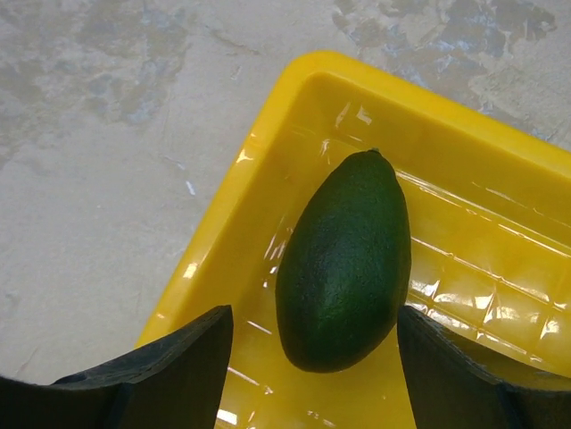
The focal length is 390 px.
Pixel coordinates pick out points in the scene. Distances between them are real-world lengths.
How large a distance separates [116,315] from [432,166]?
184mm

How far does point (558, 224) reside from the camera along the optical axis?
167 mm

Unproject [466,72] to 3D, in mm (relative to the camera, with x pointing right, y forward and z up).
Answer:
(102, 211, 80)

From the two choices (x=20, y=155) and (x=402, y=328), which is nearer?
(x=402, y=328)

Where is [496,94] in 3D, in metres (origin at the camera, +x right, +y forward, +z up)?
(0.118, 0.206, 0.067)

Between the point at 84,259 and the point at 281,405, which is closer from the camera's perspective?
the point at 281,405

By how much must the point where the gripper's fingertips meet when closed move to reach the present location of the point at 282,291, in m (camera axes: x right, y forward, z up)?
(-0.012, 0.015, 0.006)

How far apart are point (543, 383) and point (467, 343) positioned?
32mm

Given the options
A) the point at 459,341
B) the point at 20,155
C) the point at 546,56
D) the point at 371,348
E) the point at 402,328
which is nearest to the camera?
the point at 459,341

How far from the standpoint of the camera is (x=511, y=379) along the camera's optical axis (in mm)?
69

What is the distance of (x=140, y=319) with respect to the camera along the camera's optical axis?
8.50 inches

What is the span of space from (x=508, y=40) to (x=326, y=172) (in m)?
0.129

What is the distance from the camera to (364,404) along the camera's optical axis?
7.35 inches

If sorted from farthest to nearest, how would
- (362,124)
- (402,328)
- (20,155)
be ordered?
1. (20,155)
2. (362,124)
3. (402,328)

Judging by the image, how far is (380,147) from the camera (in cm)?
19.1

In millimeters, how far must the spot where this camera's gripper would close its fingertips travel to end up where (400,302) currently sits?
38

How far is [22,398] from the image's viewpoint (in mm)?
45

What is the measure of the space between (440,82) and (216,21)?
0.139 metres

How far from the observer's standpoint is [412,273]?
0.635ft

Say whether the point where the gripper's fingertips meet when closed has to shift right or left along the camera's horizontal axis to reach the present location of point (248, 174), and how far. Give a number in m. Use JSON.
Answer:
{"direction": "left", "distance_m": 0.025}

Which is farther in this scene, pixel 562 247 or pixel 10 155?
pixel 10 155

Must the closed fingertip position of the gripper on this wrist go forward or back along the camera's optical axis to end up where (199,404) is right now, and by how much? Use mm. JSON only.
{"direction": "back", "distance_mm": 39}

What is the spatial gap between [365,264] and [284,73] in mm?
84

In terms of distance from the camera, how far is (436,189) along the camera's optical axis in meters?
0.198

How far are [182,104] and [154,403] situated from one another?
0.623 ft

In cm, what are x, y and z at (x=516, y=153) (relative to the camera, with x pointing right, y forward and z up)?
(8.7, 13.8, 2.3)

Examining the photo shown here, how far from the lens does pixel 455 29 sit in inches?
8.52
